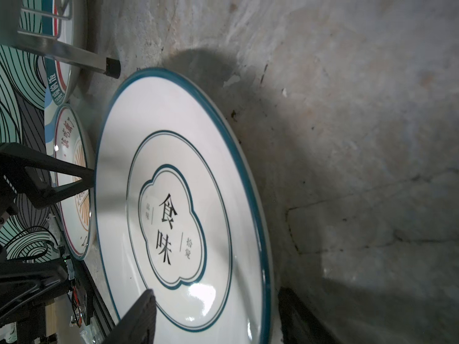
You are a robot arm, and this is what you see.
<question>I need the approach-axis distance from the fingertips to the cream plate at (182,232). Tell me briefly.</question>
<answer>0.05 meters along the approach axis.</answer>
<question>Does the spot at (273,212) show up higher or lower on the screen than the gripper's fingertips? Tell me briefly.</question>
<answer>The spot at (273,212) is higher in the camera image.</answer>
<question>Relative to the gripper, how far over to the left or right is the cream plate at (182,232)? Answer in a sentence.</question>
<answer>It comes to 0.02 meters left.</answer>
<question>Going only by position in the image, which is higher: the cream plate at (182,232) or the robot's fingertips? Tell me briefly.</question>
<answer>In the image, the cream plate at (182,232) appears higher than the robot's fingertips.</answer>
